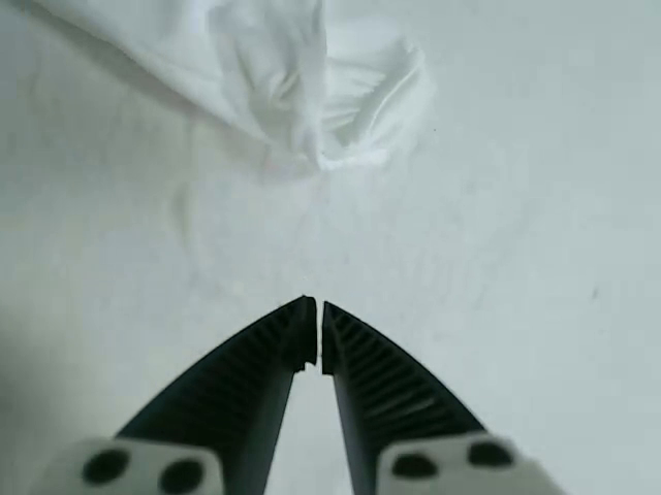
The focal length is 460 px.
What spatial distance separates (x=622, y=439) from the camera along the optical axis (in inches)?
11.23

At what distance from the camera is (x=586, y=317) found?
0.28 metres

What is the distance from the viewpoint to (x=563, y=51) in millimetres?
292

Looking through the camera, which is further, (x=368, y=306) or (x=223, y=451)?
(x=368, y=306)

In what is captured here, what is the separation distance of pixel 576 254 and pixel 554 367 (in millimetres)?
69

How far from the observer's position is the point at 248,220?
222 mm

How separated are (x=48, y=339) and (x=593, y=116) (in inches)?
12.68

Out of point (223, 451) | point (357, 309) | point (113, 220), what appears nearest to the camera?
point (223, 451)

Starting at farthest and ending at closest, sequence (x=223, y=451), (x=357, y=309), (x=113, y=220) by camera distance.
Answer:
(x=357, y=309)
(x=113, y=220)
(x=223, y=451)

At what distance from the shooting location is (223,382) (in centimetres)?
9.7

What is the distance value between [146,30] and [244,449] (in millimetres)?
201

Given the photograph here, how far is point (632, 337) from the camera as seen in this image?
11.52 inches

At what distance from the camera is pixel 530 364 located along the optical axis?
26.8cm

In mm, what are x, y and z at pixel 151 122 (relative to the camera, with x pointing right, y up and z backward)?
(-86, 57, -211)

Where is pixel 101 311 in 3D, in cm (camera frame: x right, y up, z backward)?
(-10.2, -2.7, -19.9)

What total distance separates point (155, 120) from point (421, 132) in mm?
136

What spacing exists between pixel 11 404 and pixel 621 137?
0.36 m

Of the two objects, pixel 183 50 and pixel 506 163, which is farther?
pixel 506 163

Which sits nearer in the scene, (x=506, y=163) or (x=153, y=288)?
(x=153, y=288)

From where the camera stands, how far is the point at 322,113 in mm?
238

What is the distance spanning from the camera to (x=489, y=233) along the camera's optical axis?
265 mm

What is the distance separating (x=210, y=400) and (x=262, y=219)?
140mm

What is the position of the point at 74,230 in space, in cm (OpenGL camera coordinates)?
(-11.3, 0.7, -19.8)
